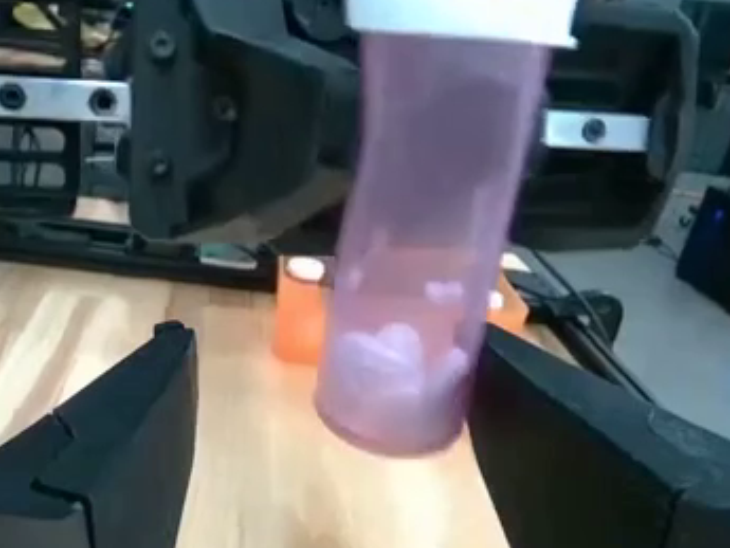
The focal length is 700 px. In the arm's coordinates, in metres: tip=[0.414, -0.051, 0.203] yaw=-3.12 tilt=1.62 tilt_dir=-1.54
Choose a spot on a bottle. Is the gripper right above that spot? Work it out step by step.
Bottle: pixel (428, 269)
Where the gripper would land: below the image
Gap right in the image ~ 0.005 m
Gap up in the image ~ -0.017 m (as if seen from straight overhead; perspective puts the point's pixel above the landing spot)
Image right, in the arm's axes = (cos(yaw), sin(yaw)) = (cos(-3.12), sin(-3.12)) = (-1.000, -0.022)
Image up, in the arm's axes = (-sin(yaw), cos(yaw)) = (0.022, -1.000)
Move = gap right * image right + gap up * image up = 0.005 * (-1.000, -0.022) + (-0.017) * (0.022, -1.000) = (-0.005, 0.017) m
Target = tip + move = (0.414, -0.051) + (-0.005, 0.017) = (0.409, -0.034) m
Length of the move = sqrt((-0.005)**2 + 0.017**2) = 0.018 m
Lined up (within 0.02 m)? 0.018 < 0.02, so yes
